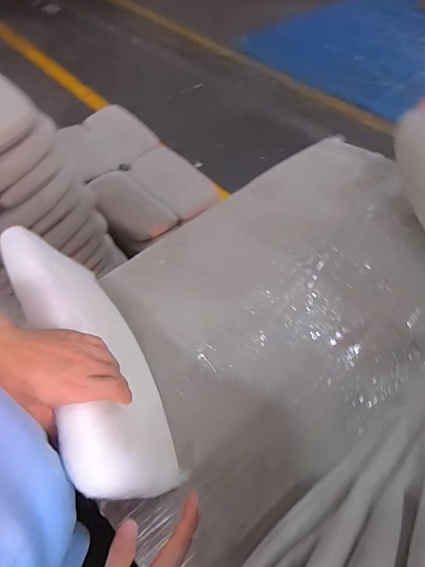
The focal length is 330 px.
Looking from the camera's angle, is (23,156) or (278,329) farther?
(23,156)

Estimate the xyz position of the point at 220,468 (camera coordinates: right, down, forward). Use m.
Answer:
(0.013, 0.282, 0.469)

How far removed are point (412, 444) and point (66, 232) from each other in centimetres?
95.0

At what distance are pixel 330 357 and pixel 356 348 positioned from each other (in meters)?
0.053

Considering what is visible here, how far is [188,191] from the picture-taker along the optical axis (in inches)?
59.65

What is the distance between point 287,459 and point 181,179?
131.1cm

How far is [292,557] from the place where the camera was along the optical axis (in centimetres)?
27.7

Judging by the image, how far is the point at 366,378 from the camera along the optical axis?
534 millimetres

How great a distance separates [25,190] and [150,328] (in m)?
0.506

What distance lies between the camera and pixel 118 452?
35.7 cm

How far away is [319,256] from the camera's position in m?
0.711

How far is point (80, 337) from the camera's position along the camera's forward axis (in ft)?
1.274

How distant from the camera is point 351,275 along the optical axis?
678 millimetres

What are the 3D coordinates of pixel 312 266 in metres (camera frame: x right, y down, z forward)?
(0.217, -0.032, 0.698)

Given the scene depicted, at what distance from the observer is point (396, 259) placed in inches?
26.73

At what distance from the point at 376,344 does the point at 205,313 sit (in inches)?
13.00

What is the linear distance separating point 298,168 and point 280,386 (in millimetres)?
603

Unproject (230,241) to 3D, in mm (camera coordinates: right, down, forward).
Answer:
(46, -89, 766)

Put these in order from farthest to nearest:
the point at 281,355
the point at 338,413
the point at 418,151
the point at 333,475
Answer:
the point at 418,151 > the point at 281,355 > the point at 338,413 > the point at 333,475

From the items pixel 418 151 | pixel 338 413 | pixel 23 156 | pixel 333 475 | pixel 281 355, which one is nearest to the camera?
pixel 333 475

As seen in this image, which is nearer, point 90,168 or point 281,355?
point 281,355

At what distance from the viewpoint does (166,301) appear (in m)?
0.686

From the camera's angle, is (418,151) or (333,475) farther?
(418,151)
